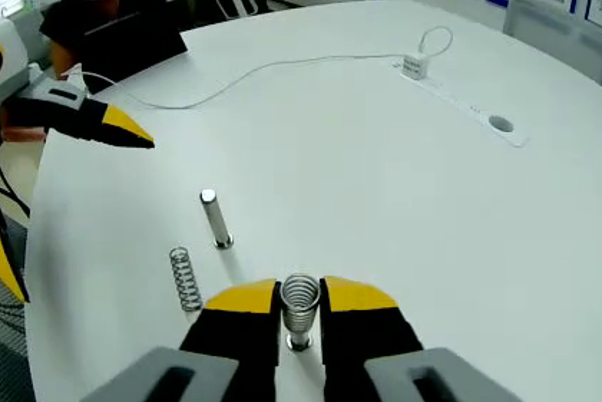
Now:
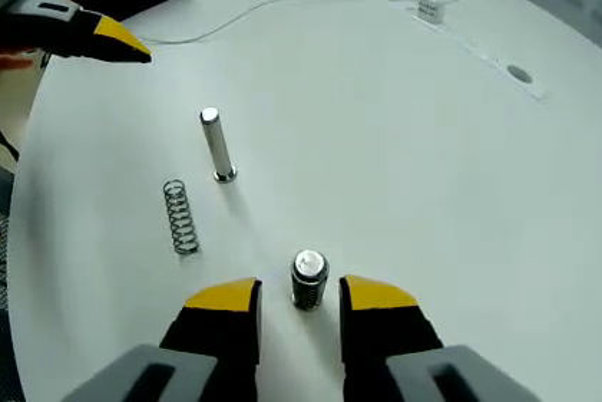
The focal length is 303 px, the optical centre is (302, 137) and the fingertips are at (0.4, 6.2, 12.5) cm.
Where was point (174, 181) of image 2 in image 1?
[178, 248]
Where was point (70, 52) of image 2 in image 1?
[80, 135]
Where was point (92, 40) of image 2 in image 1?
[100, 127]
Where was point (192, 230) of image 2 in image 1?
[196, 291]
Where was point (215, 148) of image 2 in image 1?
[214, 221]
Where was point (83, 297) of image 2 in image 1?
[99, 344]
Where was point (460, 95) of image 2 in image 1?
[440, 154]
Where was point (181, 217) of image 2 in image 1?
[186, 280]
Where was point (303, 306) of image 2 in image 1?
[296, 348]
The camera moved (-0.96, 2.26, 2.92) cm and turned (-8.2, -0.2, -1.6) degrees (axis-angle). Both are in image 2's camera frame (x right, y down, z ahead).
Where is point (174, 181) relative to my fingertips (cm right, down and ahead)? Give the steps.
In image 1: (178, 248)
Lens distortion: too large to triangulate
Depth ~ 19.9 cm
Right of the camera ~ -9.0 cm
Down from the camera ~ 3.1 cm
Offset = (right, down, depth) - fingertips = (-9.0, 3.1, 19.9) - (0.4, 6.2, 12.5) = (-9.4, -3.1, 7.4) cm
Would the fingertips close on that exact spot? no
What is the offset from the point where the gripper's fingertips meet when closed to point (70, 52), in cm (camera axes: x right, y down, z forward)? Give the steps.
In image 1: (80, 135)
Lens distortion: too large to triangulate
Depth ~ 16.1 cm
Right of the camera ~ -16.3 cm
Down from the camera ~ -6.0 cm
Offset = (right, down, depth) - fingertips = (-16.3, -6.0, 16.1) - (0.4, 6.2, 12.5) = (-16.7, -12.2, 3.6) cm
Would the fingertips close on that exact spot? no
